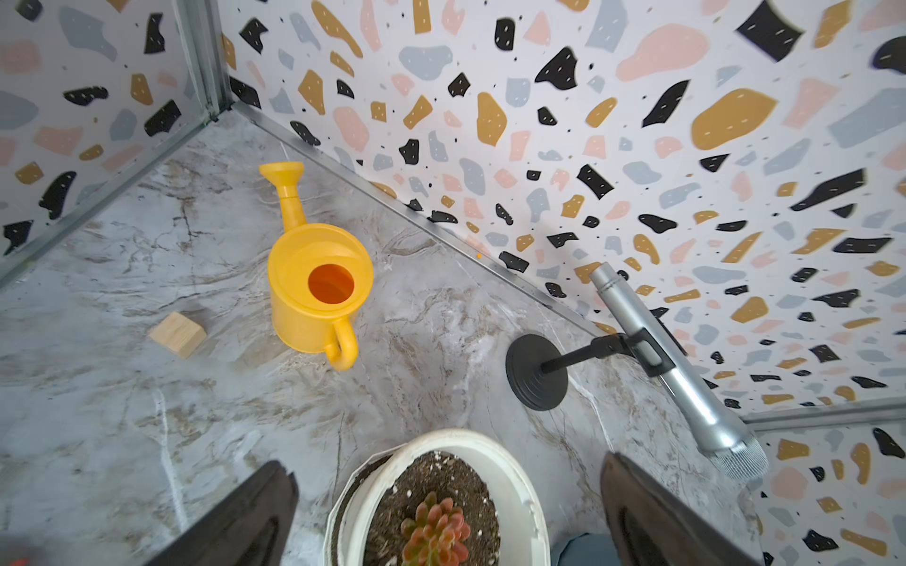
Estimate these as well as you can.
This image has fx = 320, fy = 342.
What horizontal-and-vertical displacement aligns the gripper with the white pot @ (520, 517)?
0.064 meters to the right; 0.200 meters down
Are the gripper fingertips closer than 0.45 meters to the small pale wooden cube? Return a boolean.
true
Distance, please: fingertips to the yellow watering can.
0.254 meters
Determine if the end effector, advanced 0.073 meters along its pointing direction, would still be short of the white pot. Return a boolean.
true
